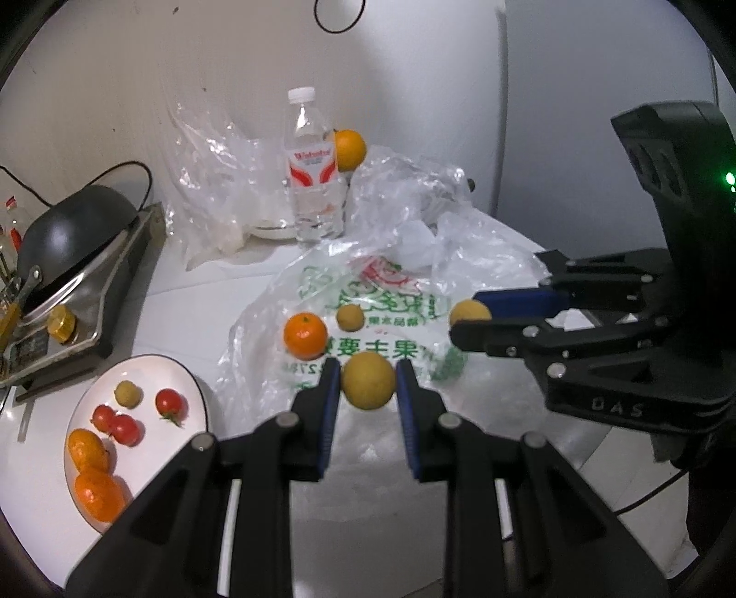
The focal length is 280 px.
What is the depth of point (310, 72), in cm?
46.8
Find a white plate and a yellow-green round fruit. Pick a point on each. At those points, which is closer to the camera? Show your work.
White plate: pixel (162, 447), depth ~ 15.9 cm
Yellow-green round fruit: pixel (369, 378), depth ~ 11.0 cm
Comparison: 11.0 < 15.9
Closer: yellow-green round fruit
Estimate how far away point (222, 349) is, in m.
0.26
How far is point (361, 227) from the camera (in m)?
0.30
